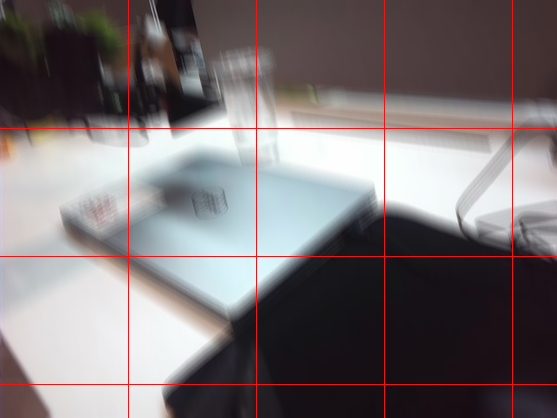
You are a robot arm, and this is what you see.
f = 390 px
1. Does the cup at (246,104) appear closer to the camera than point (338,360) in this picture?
no
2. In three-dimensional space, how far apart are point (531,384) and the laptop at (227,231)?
0.284 m
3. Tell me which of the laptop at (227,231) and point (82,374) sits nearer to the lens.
point (82,374)
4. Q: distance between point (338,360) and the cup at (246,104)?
0.396 m
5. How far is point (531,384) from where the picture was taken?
0.238 m
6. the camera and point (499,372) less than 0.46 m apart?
yes
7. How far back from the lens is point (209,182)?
0.528 m
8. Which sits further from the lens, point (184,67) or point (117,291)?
point (184,67)
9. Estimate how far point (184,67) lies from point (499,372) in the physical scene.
1.423 m
